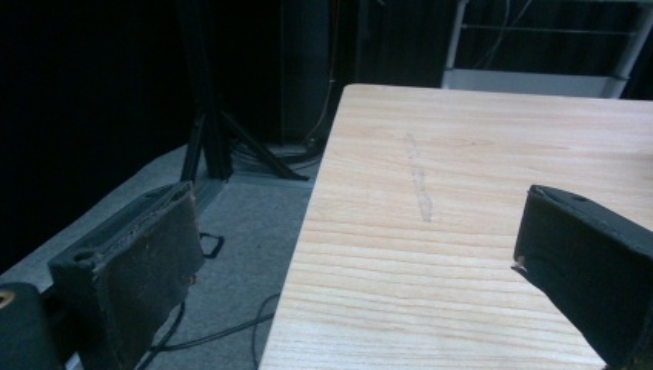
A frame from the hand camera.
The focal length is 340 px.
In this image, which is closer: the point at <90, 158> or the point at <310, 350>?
point at <310, 350>
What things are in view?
A light wooden table, two dark gripper fingers, a grey floor, black cables, a dark stand and a metal rack.
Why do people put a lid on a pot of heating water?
A lid traps heat so the water boils faster.
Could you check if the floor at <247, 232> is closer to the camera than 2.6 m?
yes
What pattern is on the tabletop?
Woodgrain
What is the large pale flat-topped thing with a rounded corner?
Table
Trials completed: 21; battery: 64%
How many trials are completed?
21 trials
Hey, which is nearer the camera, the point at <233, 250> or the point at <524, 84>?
point at <233, 250>
